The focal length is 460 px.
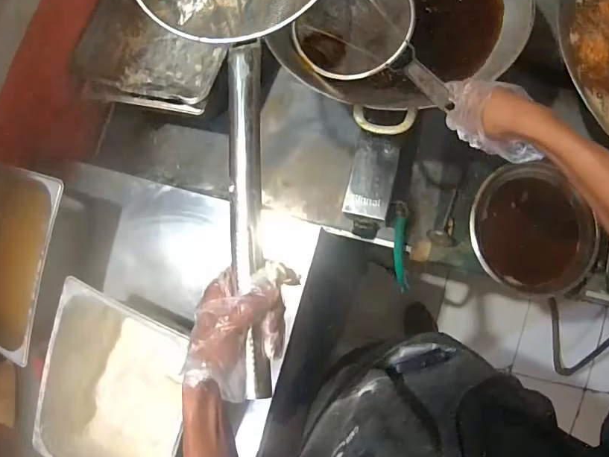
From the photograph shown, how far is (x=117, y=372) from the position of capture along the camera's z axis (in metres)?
0.75

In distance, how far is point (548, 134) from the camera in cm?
39.6

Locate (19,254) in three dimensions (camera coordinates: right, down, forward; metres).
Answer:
(-0.580, 0.053, 0.802)

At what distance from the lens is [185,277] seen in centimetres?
74.9

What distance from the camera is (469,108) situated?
1.539ft

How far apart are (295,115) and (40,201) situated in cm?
57.0

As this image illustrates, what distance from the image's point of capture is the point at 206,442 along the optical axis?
0.41 m

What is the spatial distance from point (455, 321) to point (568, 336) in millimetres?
398

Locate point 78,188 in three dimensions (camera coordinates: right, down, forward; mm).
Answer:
(-453, -80, 838)

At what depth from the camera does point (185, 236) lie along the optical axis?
75.7 cm

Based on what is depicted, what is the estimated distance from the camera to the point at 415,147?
3.069 feet

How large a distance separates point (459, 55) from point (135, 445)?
905 millimetres

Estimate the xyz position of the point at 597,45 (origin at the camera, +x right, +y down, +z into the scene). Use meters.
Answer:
(0.510, -0.321, 0.639)

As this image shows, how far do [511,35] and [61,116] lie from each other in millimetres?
967

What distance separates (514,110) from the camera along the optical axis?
0.43 meters

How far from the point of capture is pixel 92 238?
2.680 ft
